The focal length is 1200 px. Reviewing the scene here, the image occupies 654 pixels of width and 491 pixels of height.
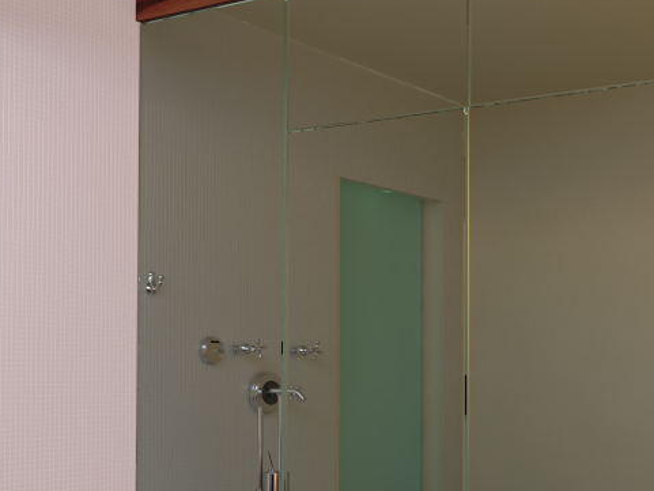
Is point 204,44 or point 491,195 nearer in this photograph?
point 491,195

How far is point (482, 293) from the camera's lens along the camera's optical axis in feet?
11.7

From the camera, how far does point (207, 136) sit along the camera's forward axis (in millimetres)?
4264

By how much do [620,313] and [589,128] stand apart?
0.53 metres

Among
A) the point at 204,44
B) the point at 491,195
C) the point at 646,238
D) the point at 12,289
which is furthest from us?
the point at 204,44

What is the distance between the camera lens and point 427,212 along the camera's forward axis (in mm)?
3705

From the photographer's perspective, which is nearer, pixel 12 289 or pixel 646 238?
pixel 646 238

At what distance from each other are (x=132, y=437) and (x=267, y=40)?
1.48 m

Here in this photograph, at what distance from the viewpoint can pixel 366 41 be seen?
3.92 m

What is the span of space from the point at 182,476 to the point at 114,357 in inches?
19.2

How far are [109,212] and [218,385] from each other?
2.41 feet

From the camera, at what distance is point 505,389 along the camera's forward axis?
11.4 feet

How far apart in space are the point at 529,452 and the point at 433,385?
0.37 metres

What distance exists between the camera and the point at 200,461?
4.14 meters

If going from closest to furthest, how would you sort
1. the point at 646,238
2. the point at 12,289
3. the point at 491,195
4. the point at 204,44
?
1. the point at 646,238
2. the point at 491,195
3. the point at 12,289
4. the point at 204,44

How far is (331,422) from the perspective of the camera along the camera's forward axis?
3.84 metres

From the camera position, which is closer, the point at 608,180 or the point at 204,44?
the point at 608,180

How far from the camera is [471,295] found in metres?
3.58

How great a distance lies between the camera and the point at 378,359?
3.75 metres

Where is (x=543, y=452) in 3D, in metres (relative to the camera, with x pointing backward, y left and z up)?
(-3.40, -0.62, -0.59)

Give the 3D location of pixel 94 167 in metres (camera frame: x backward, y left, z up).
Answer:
(-4.26, 0.81, 0.27)

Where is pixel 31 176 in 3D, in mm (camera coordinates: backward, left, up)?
(-4026, 971, 225)

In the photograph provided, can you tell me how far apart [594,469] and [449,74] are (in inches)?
50.1
